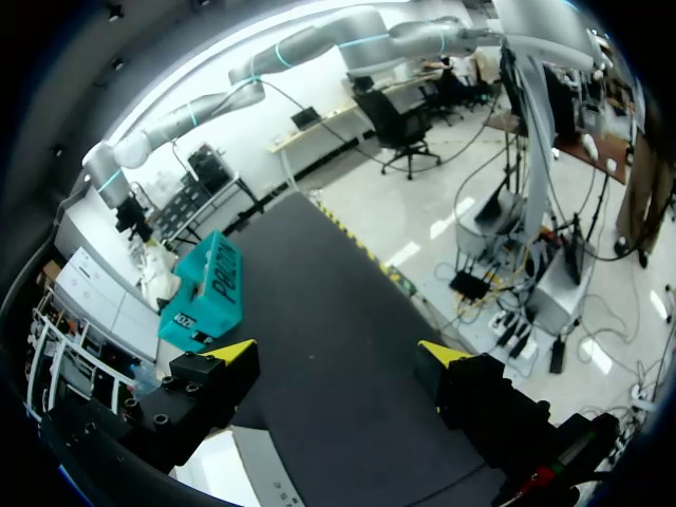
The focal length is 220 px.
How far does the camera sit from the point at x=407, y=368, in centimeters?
I'd say 34.5 cm.

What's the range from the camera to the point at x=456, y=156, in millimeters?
1960 mm or so.

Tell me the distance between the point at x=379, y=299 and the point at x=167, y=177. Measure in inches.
Looks like 123.4 in.

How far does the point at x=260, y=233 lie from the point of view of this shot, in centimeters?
94.1 cm or so.

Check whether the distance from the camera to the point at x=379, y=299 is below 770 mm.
yes

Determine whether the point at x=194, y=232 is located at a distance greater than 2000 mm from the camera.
yes

